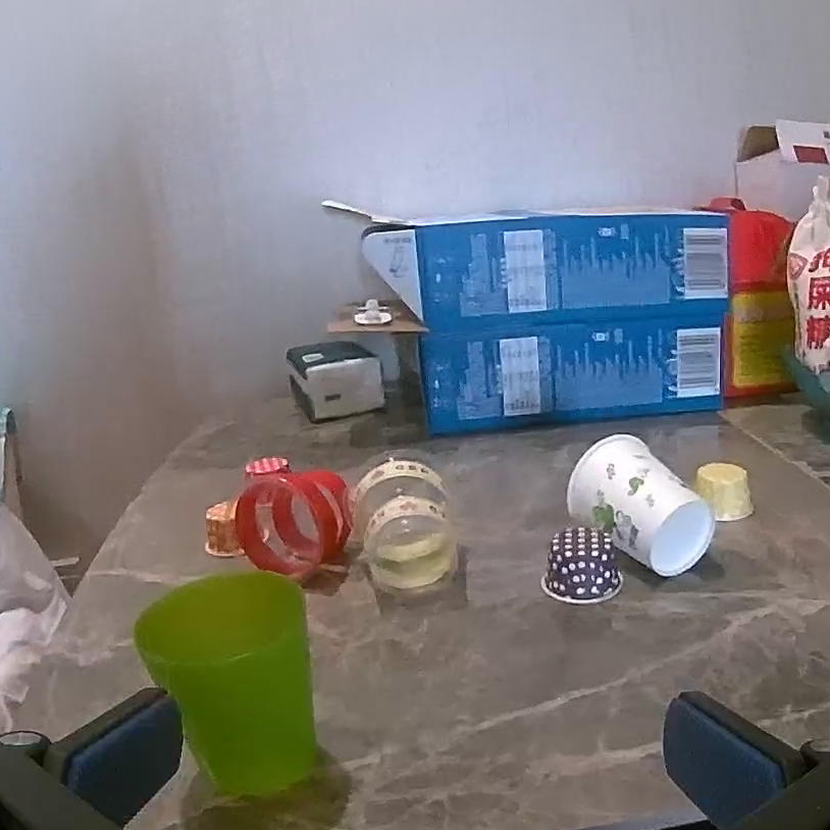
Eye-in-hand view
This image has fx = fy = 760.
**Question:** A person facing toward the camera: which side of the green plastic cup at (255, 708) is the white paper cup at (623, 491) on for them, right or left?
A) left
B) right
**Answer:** A)

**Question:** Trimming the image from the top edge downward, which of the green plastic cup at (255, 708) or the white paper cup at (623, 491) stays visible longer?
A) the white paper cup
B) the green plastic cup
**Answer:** B)

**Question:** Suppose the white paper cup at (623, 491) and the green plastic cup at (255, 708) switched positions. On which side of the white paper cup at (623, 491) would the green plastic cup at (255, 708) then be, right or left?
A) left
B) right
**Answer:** B)

